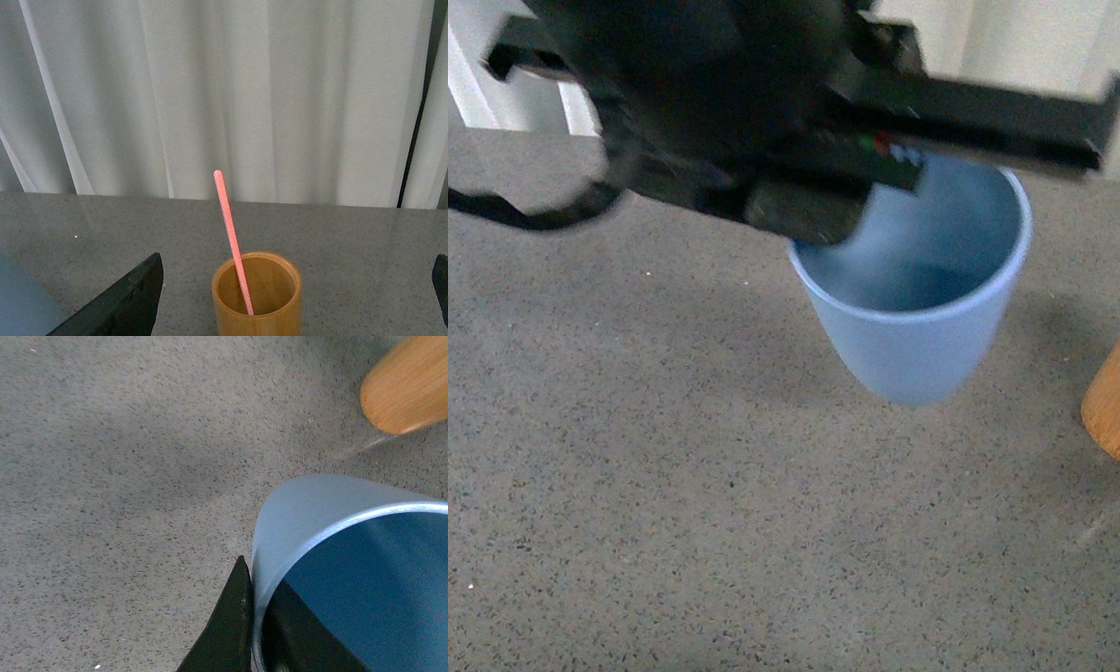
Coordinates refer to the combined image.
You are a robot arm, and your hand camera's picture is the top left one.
Question: State whether the holder at (257, 325) appears left or right of the gripper.
Answer: left

Question: How far ahead of your fingertips is the holder at (257, 325), counting only the way the gripper faces? A rough figure will do.
Answer: approximately 94 millimeters

Question: Should the gripper go up or down in the onboard camera view so it's aimed squarely at the holder at (257, 325)?
Answer: down

